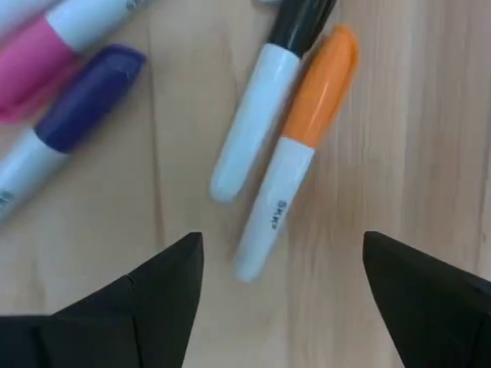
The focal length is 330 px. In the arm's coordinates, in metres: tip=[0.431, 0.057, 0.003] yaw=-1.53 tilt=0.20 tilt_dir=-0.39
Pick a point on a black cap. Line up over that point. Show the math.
Black cap: pixel (289, 30)
Where the gripper would land: (281, 238)
Gap right in the image ≈ 0.001 m
Gap up in the image ≈ 0.065 m
Image right, in the arm's axes = (cos(yaw), sin(yaw)) = (cos(-1.53), sin(-1.53)) = (0.041, -0.999)
Image up, in the arm's axes = (-sin(yaw), cos(yaw)) = (0.999, 0.041)
Move = gap right * image right + gap up * image up = 0.001 * (0.041, -0.999) + 0.065 * (0.999, 0.041) = (0.065, 0.002) m
Target = tip + move = (0.431, 0.057) + (0.065, 0.002) = (0.496, 0.059) m
Distance to move = sqrt(0.065^2 + 0.002^2) = 0.065 m
Lined up before the move (within 0.02 m)? 0.065 >= 0.02, so no
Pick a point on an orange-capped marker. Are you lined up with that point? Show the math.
Orange-capped marker: pixel (328, 77)
Where the gripper would land: (281, 238)
Gap right in the image ≈ 0.013 m
Gap up in the image ≈ 0.052 m
Image right, in the arm's axes = (cos(yaw), sin(yaw)) = (cos(-1.53), sin(-1.53)) = (0.041, -0.999)
Image up, in the arm's axes = (-sin(yaw), cos(yaw)) = (0.999, 0.041)
Move = gap right * image right + gap up * image up = 0.013 * (0.041, -0.999) + 0.052 * (0.999, 0.041) = (0.052, -0.011) m
Target = tip + move = (0.431, 0.057) + (0.052, -0.011) = (0.483, 0.046) m
Distance to move = sqrt(0.052^2 + (-0.011)^2) = 0.053 m
Lined up (within 0.02 m)? 0.053 >= 0.02, so no
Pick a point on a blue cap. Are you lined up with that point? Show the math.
Blue cap: pixel (99, 87)
Where the gripper would land: (281, 238)
Gap right in the image ≈ -0.055 m
Gap up in the image ≈ 0.048 m
Image right, in the arm's axes = (cos(yaw), sin(yaw)) = (cos(-1.53), sin(-1.53)) = (0.041, -0.999)
Image up, in the arm's axes = (-sin(yaw), cos(yaw)) = (0.999, 0.041)
Move = gap right * image right + gap up * image up = -0.055 * (0.041, -0.999) + 0.048 * (0.999, 0.041) = (0.046, 0.057) m
Target = tip + move = (0.431, 0.057) + (0.046, 0.057) = (0.477, 0.114) m
Distance to move = sqrt(0.046^2 + 0.057^2) = 0.073 m
Lined up (within 0.02 m)? 0.073 >= 0.02, so no
